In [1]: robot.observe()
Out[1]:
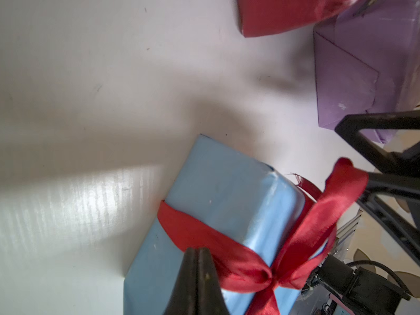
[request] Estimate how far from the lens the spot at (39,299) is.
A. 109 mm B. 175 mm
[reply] A
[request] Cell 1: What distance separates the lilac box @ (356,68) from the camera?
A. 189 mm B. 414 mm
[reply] A
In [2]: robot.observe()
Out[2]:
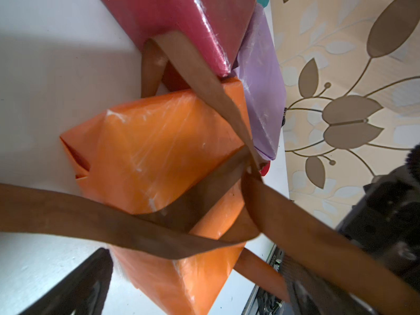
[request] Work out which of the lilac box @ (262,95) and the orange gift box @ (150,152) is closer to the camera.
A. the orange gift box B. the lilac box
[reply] A
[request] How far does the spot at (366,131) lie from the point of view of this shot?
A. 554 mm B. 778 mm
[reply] A
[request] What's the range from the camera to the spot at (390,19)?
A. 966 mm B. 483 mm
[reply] B
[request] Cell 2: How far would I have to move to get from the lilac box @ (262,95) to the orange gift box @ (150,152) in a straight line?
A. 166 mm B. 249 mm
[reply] A
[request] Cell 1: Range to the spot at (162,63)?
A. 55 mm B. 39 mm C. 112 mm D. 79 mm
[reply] C
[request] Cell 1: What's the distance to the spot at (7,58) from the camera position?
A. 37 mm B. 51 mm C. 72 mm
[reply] C
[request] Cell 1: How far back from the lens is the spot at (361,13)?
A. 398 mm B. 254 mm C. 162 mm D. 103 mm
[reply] C
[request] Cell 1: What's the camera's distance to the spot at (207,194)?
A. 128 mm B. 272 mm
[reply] A
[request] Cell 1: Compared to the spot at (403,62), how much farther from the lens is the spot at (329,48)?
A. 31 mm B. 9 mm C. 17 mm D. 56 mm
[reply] A
